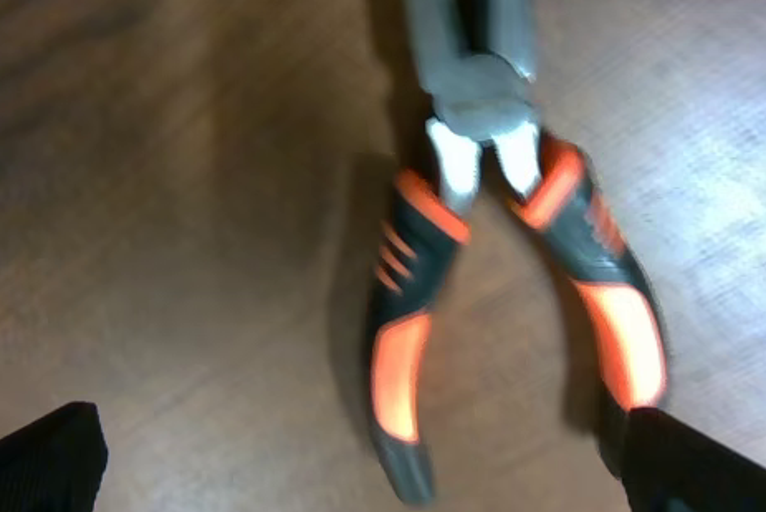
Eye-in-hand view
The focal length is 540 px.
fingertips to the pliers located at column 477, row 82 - 6.9 centimeters.
